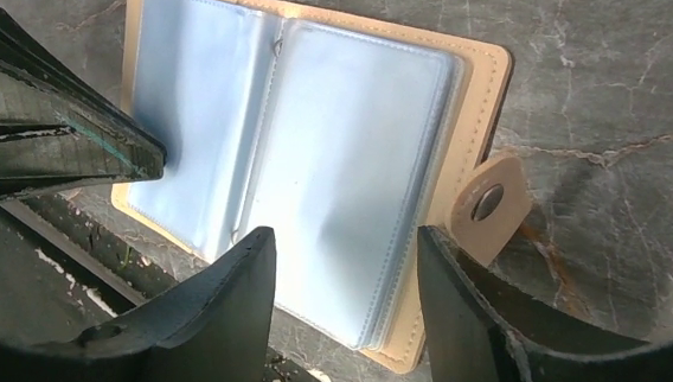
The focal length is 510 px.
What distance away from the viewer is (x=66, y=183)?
19.3cm

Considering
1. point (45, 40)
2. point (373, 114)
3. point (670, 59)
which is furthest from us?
point (45, 40)

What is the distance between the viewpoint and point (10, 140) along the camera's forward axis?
0.582 ft

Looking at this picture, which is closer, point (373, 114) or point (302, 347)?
point (373, 114)

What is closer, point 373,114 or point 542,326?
point 542,326

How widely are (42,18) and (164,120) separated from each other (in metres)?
0.115

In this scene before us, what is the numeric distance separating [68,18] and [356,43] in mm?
169

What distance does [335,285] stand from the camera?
0.169 meters

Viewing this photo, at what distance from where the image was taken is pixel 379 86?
15.7 centimetres

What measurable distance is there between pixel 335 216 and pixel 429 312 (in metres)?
0.052

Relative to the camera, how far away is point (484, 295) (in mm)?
92

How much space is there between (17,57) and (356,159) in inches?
4.63

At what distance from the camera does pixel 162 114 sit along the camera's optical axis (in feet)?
0.690

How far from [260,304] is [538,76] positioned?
9.4 cm

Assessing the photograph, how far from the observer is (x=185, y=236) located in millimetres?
209

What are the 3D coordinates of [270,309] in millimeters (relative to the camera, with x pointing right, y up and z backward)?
(-17, -31, -134)

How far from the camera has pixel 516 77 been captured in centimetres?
13.9

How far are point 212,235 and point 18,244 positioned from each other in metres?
0.158

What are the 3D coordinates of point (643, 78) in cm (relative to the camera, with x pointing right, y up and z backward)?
(7.6, 2.8, -12.3)

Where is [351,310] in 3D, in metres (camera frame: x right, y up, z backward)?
(0.005, -0.038, -0.166)

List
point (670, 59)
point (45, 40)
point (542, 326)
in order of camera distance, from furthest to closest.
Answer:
point (45, 40), point (670, 59), point (542, 326)

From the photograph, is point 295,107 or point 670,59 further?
point 295,107

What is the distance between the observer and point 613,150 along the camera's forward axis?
0.128 m
